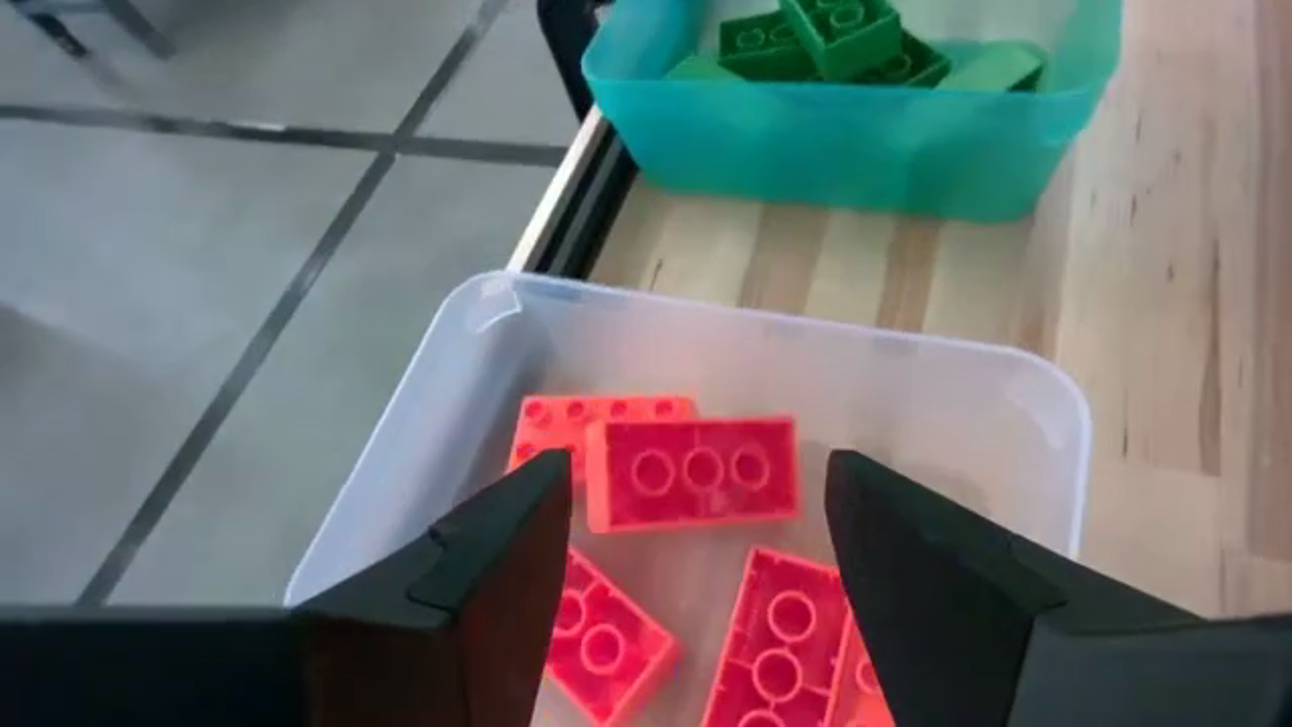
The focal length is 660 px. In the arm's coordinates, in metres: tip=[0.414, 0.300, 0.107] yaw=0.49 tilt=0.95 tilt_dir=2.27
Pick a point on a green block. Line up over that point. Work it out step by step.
Green block: at (760, 51)
Where the gripper would land: (782, 608)
Error right in the image ≈ 0.018 m, ignoring height (the point only appears left of the landing spot because of the viewpoint)
Error up in the image ≈ 0.243 m
Image right, in the arm's axes = (cos(yaw), sin(yaw)) = (cos(0.49), sin(0.49)) = (0.882, 0.471)
Image up, in the arm's axes = (-sin(yaw), cos(yaw)) = (-0.471, 0.882)
Move = error right * image right + error up * image up = 0.018 * (0.882, 0.471) + 0.243 * (-0.471, 0.882) = (-0.099, 0.223) m
New position = tip + move = (0.414, 0.300) + (-0.099, 0.223) = (0.315, 0.523) m
Length of the move = sqrt((-0.099)^2 + 0.223^2) = 0.244 m
Lined up already (within 0.02 m)? 0.244 >= 0.02, so no
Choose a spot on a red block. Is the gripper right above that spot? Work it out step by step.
Red block: at (778, 665)
Where the gripper would land: (782, 608)
Error right in the image ≈ -0.004 m
Error up in the image ≈ -0.015 m
Image right, in the arm's axes = (cos(yaw), sin(yaw)) = (cos(0.49), sin(0.49)) = (0.882, 0.471)
Image up, in the arm's axes = (-sin(yaw), cos(yaw)) = (-0.471, 0.882)
Move = error right * image right + error up * image up = -0.004 * (0.882, 0.471) + (-0.015) * (-0.471, 0.882) = (0.004, -0.015) m
New position = tip + move = (0.414, 0.300) + (0.004, -0.015) = (0.418, 0.285) m
Length of the move = sqrt(0.004^2 + (-0.015)^2) = 0.016 m
Lined up (within 0.02 m)? 0.016 < 0.02, so yes
